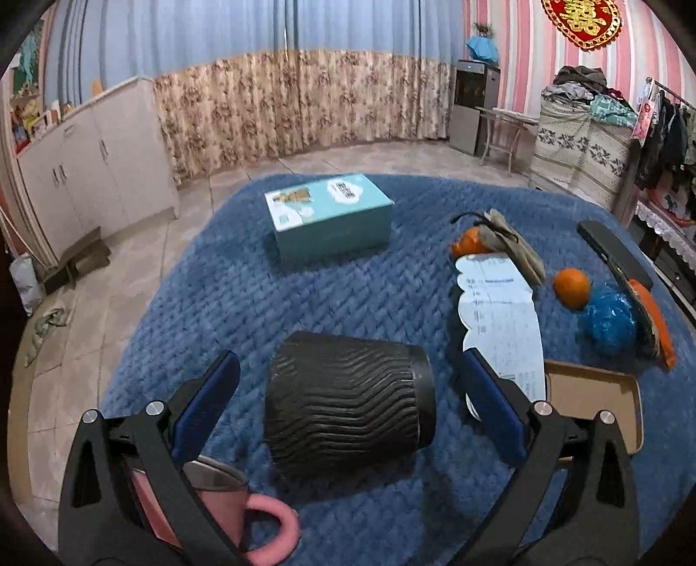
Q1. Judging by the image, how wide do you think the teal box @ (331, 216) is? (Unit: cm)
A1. 11.1 cm

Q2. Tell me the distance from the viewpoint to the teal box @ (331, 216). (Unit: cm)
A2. 22.8 cm

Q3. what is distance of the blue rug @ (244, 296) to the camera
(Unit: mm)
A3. 216 mm

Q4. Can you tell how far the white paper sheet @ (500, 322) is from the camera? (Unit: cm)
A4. 15.7 cm

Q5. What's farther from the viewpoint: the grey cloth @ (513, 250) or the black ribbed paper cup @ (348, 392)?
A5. the grey cloth

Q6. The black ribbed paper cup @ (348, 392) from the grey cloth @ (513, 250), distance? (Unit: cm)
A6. 18.7 cm

